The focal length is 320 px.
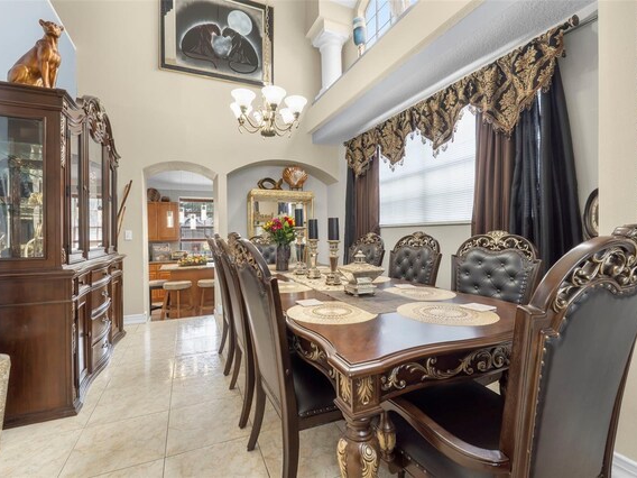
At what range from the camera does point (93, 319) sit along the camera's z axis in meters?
2.41

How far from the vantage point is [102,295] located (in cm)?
267

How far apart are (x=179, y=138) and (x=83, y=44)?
1509 mm

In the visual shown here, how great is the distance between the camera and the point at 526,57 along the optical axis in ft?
7.66

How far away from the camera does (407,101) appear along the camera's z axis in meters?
3.65

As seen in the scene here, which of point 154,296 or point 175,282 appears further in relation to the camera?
point 154,296

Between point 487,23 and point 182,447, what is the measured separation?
3.33 meters

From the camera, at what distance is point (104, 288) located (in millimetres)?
2748

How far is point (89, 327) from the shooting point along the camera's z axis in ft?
7.61

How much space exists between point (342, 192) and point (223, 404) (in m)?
3.80

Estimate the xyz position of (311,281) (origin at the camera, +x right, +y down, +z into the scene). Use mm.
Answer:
(-57, 320, 2404)

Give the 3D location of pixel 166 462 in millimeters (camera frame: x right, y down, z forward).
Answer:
(-769, 1130, 1578)

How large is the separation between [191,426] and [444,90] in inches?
136

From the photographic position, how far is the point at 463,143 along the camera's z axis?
316cm

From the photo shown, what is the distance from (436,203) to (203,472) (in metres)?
3.11

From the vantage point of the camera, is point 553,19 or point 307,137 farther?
point 307,137

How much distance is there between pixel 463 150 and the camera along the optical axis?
3159 millimetres

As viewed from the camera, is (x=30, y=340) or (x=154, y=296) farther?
(x=154, y=296)

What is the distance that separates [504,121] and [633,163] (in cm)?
126

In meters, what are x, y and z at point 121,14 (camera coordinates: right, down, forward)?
(-2.55, -2.91, 4.03)

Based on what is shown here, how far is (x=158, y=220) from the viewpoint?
7.81 meters

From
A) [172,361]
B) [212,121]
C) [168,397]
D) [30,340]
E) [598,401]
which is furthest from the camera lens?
[212,121]

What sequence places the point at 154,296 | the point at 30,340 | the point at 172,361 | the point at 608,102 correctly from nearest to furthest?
the point at 608,102, the point at 30,340, the point at 172,361, the point at 154,296
